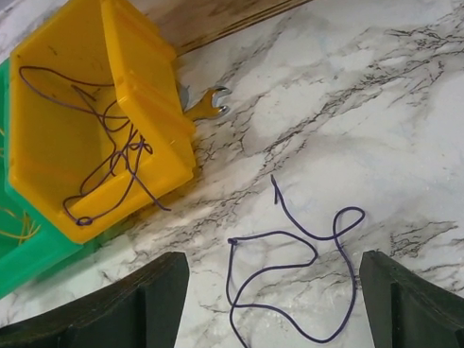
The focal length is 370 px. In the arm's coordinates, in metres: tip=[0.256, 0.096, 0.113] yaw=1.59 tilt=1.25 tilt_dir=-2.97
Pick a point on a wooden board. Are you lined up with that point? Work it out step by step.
Wooden board: at (195, 14)
Spot straight below the gripper: (346, 291)
Offset right in the picture: about -0.124 m
Offset up in the picture: about 0.266 m
Picture right, in the arm's axes = (cos(yaw), sin(yaw)) = (cos(1.59), sin(1.59)) = (-0.019, 1.000)
Picture up, in the arm's axes = (-sin(yaw), cos(yaw)) = (-1.000, -0.019)
Move = offset right * picture right + offset up * picture up = -0.124 * (-0.019, 1.000) + 0.266 * (-1.000, -0.019) = (-0.264, -0.129) m
Target = tip + move = (0.256, 0.096) + (-0.264, -0.129) = (-0.008, -0.033) m
Length of the move = sqrt((-0.264)^2 + (-0.129)^2) = 0.294 m
Lined up (within 0.02 m)? 0.294 >= 0.02, so no
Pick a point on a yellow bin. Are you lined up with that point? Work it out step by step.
Yellow bin: at (83, 40)
Spot straight below the gripper: (346, 291)
Offset right in the picture: about -0.201 m
Offset up in the picture: about 0.223 m
Picture right, in the arm's axes = (cos(yaw), sin(yaw)) = (cos(1.59), sin(1.59)) = (-0.019, 1.000)
Picture up, in the arm's axes = (-sin(yaw), cos(yaw)) = (-1.000, -0.019)
Move = offset right * picture right + offset up * picture up = -0.201 * (-0.019, 1.000) + 0.223 * (-1.000, -0.019) = (-0.219, -0.205) m
Target = tip + move = (0.256, 0.096) + (-0.219, -0.205) = (0.037, -0.109) m
Length of the move = sqrt((-0.219)^2 + (-0.205)^2) = 0.300 m
Lined up (within 0.02 m)? 0.300 >= 0.02, so no
